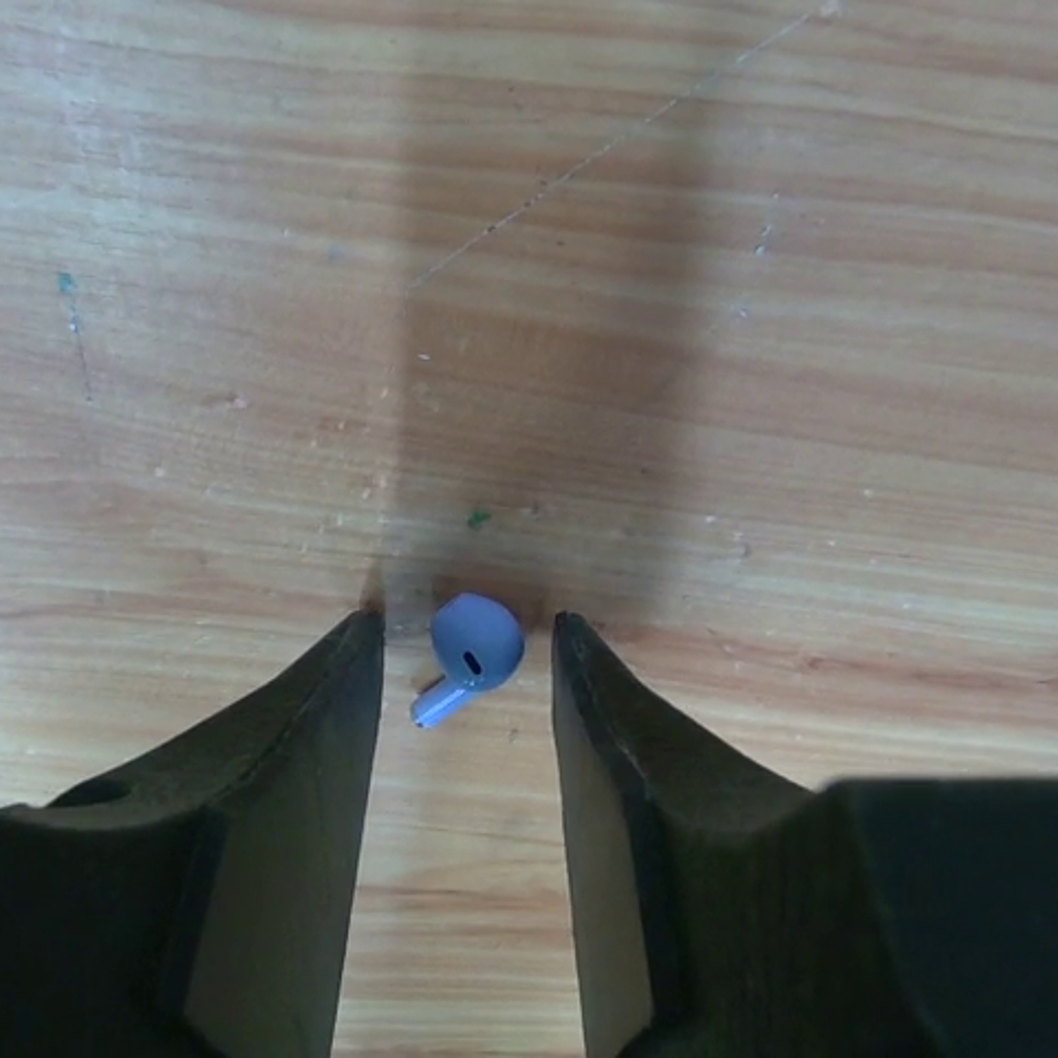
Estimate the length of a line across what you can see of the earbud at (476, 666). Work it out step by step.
Physical size ≈ 1.3 cm
Opposite edges: (437, 658), (512, 675)
Size in the image = √((512 - 437)² + (675 - 658)²) = 77 px
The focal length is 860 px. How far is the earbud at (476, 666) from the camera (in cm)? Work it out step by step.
Depth = focal length × physical size / size in the image = 860 × 1.3 / 77 = 14.5 cm
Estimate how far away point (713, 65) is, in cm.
9.9
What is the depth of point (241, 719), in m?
0.10
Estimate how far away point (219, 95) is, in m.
0.10
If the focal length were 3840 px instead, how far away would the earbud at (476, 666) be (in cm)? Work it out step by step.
Depth = focal length × physical size / size in the image = 3840 × 1.3 / 77 = 64.8 cm
